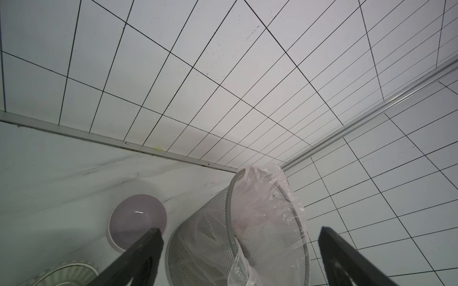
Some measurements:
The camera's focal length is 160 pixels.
At what distance from the camera does the purple bowl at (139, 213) appear?
A: 25.5 cm
B: 58.9 cm
C: 89.4 cm
D: 38.8 cm
D
Where's the purple bowl relative to the claw, left or right?
A: right
B: left
B
